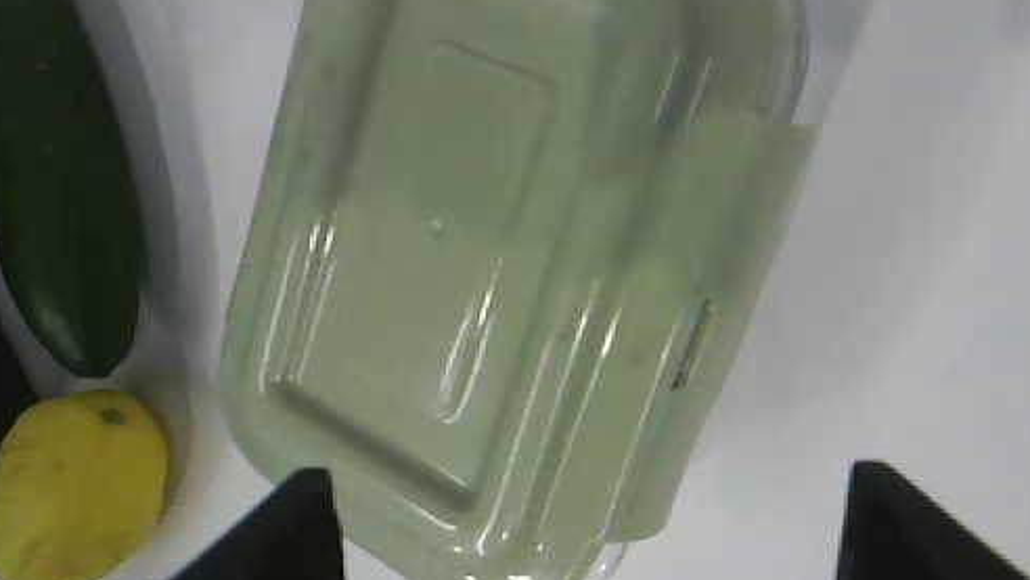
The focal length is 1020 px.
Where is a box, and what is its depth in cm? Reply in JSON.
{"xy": [516, 222], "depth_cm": 18.4}
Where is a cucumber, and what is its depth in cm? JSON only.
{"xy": [34, 170], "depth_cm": 28.7}
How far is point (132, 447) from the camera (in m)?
0.298
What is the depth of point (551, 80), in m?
0.178
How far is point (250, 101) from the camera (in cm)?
29.2
